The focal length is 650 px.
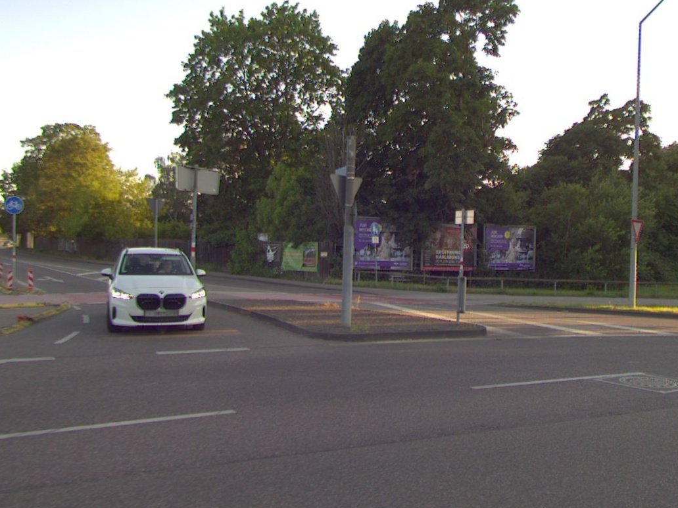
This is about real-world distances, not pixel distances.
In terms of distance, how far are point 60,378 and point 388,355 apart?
4598 mm

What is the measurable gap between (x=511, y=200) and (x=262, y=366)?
35.5m

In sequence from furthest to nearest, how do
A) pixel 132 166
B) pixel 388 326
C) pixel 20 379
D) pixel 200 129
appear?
pixel 132 166 > pixel 200 129 > pixel 388 326 > pixel 20 379

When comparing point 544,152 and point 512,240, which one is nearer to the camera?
point 512,240

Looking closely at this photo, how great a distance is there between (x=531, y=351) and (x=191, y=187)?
47.3ft

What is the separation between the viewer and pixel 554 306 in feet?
72.9

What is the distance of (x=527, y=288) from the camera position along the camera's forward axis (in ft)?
105

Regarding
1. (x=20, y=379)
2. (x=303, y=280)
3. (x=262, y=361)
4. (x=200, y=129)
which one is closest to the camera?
(x=20, y=379)

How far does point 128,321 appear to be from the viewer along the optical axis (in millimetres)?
12029

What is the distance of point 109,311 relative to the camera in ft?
40.1

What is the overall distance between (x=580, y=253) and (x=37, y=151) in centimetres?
6450

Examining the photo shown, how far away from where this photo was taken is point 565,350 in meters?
10.9

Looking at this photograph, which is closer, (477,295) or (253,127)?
(477,295)

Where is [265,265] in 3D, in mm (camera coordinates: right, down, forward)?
(-4248, 678, 38019)

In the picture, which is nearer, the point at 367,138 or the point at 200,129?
the point at 367,138

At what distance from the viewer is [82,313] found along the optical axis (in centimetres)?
1540

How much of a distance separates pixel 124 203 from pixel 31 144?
26682 millimetres

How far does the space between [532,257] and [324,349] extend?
3043cm

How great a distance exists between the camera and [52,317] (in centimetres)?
1446

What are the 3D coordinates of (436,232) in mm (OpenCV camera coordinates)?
(5410, -1099, 35668)

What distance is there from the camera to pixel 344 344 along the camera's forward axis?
1120 centimetres

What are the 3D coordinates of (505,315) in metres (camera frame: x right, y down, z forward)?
(4.61, 1.63, 17.89)

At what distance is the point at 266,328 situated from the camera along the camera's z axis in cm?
1323
